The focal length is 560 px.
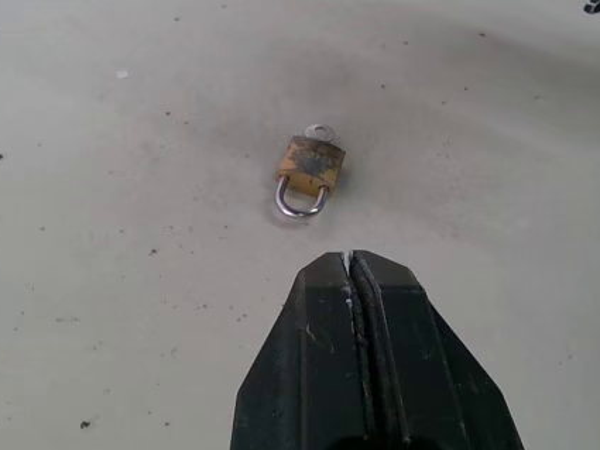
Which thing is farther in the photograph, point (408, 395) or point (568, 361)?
point (568, 361)

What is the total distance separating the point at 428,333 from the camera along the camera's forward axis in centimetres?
7.1

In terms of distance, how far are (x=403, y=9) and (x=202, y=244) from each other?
0.705 feet

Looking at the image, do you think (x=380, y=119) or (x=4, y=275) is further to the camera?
(x=380, y=119)

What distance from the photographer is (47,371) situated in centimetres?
15.8

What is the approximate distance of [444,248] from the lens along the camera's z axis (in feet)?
0.701

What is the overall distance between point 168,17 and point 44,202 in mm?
136

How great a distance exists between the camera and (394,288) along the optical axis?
77 mm

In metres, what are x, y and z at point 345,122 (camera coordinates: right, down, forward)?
(0.020, -0.047, 0.254)

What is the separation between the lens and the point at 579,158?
266 mm

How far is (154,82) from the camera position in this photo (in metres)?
0.251

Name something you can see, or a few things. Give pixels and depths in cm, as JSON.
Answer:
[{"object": "shackle", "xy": [298, 202], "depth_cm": 21.8}]

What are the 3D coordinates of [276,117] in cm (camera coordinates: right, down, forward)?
(-1.1, -4.8, 24.8)

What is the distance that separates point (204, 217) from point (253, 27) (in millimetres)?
136

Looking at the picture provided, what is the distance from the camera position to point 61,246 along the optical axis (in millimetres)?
185

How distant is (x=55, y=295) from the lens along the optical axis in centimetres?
17.4

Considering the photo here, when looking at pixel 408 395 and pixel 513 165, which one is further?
pixel 513 165

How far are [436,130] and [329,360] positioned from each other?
213 millimetres
